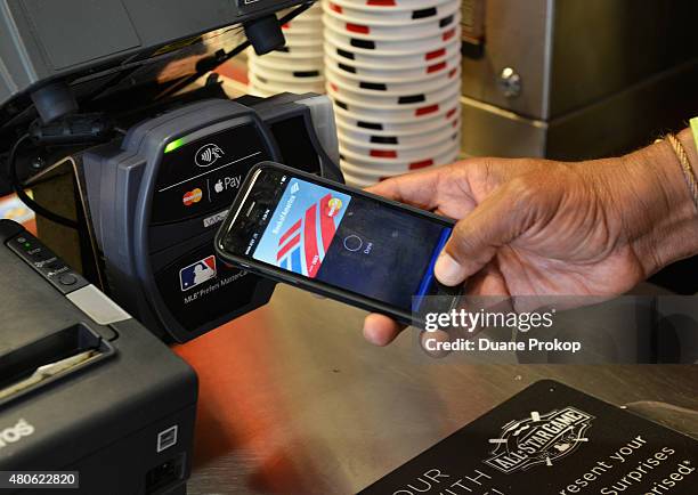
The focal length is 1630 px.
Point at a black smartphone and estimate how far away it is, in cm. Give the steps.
Location: (337, 242)
Endpoints: (232, 208), (460, 290)
Apparent span = √((460 - 232)² + (290 - 208)²) = 242 px
Real span ≈ 13.3 cm
Depth = focal length × real span / apparent span = 1630 × 13.3 / 242 = 89.6 cm
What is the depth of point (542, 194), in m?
0.89
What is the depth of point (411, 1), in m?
1.12
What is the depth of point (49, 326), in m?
0.80
